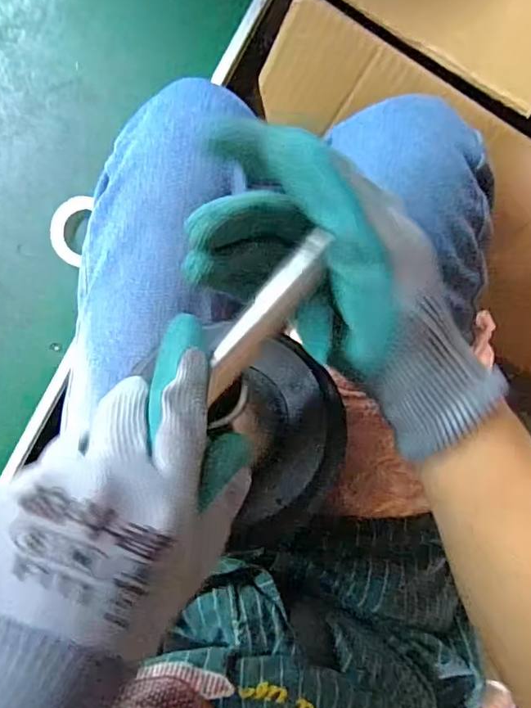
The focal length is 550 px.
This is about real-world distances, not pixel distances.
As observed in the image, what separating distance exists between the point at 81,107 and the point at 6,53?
0.249 feet

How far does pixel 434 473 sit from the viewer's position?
293 millimetres

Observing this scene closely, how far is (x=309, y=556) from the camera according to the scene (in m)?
0.402

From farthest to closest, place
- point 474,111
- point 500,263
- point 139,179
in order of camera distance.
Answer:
point 500,263, point 474,111, point 139,179

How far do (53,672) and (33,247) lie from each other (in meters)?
0.387

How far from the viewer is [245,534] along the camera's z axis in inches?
15.10

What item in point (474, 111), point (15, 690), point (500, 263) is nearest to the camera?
point (15, 690)

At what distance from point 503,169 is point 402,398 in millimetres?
286

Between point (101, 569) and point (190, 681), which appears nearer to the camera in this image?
point (101, 569)

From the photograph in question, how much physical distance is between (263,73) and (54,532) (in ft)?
1.416

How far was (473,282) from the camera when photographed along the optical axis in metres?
0.363

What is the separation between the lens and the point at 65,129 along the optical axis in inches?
18.18

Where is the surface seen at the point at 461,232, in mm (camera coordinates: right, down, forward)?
(114, -71, 345)

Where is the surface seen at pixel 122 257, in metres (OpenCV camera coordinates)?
(-0.096, -0.063, 0.359)

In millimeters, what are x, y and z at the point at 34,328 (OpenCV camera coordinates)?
(-211, -22, 482)

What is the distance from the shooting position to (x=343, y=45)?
439mm

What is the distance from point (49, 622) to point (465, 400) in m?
0.199

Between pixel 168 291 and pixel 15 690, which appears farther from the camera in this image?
pixel 168 291

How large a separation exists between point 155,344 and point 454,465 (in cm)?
19.8

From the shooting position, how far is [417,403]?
0.275m

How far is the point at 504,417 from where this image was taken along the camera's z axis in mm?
280

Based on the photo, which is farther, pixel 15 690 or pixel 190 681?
pixel 190 681

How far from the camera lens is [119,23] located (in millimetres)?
459
